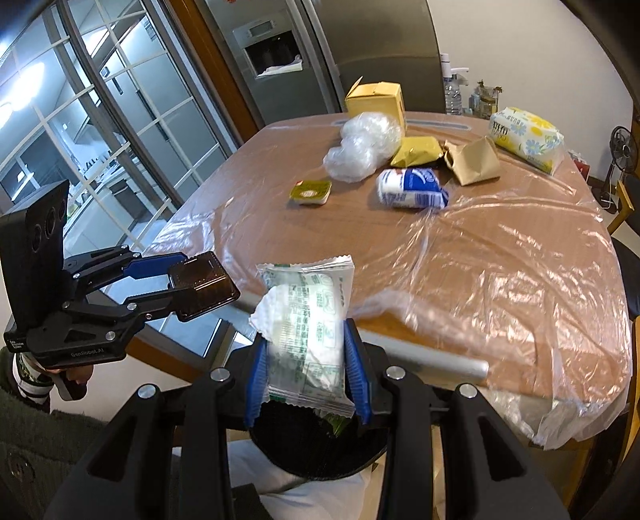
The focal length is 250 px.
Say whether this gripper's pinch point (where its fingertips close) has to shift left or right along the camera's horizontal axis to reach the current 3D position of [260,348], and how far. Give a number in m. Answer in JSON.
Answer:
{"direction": "left", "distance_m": 0.020}

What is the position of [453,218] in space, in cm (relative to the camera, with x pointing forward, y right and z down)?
(21.4, 14.7, -5.2)

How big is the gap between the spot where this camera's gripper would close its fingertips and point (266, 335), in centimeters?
3.5

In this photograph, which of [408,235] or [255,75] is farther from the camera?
[255,75]

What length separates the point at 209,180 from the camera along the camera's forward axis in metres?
0.454

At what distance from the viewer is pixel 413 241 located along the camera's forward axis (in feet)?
0.702

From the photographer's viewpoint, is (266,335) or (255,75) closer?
(266,335)

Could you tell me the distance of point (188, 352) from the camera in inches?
38.44

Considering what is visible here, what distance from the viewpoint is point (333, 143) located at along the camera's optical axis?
0.377 metres

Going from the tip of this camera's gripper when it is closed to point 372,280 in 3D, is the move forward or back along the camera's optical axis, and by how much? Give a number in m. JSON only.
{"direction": "forward", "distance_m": 0.076}

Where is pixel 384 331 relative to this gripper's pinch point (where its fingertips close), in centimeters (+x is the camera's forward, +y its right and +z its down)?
(4.2, 5.5, 0.9)

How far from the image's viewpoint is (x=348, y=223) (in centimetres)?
25.5

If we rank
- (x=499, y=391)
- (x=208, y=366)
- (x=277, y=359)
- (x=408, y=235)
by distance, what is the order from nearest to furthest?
(x=277, y=359) < (x=499, y=391) < (x=408, y=235) < (x=208, y=366)

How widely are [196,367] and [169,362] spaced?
159mm

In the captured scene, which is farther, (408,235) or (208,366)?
(208,366)

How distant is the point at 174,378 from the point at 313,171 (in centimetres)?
102.9

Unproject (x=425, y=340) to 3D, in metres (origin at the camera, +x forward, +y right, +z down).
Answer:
(0.157, 0.084, 0.050)

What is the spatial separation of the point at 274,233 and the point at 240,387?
22.5cm

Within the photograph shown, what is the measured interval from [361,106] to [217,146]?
1.074 meters

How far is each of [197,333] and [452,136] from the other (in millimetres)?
1279

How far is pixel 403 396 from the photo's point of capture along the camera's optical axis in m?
0.065

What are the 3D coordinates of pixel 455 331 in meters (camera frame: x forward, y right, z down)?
(0.151, 0.107, 0.045)

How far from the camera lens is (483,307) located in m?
0.156

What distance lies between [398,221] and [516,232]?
13.1 centimetres

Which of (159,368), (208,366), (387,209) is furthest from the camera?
(208,366)

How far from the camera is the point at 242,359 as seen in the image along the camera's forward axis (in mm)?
87

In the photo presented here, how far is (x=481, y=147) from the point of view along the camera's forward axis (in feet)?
0.691
